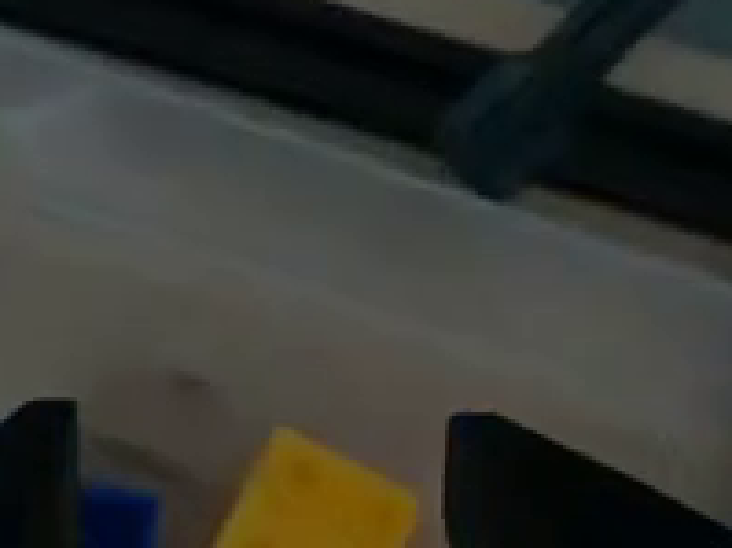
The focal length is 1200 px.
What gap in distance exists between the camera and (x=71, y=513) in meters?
0.10

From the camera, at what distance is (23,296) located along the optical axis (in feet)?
0.82

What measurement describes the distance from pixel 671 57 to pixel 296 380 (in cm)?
11.0

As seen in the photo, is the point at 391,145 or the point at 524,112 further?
the point at 391,145

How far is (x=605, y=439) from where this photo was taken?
269 mm

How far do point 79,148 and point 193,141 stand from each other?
25 mm

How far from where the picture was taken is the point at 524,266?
271mm

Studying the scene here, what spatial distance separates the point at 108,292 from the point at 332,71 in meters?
0.07

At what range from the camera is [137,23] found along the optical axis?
0.25m

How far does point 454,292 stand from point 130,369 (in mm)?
73

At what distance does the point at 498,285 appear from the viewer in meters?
0.27

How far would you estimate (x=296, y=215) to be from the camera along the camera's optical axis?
264 mm

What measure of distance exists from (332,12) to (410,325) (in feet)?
0.23

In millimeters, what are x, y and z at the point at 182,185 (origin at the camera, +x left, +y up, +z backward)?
(41, 20, -260)

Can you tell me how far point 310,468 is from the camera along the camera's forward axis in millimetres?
232

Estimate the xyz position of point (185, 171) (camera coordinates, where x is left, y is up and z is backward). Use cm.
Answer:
(4.0, 2.3, -26.1)

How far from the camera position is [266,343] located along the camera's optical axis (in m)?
0.26

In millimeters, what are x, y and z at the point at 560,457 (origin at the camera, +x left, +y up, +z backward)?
(-15, -14, -96)

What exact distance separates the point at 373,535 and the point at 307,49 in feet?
0.33
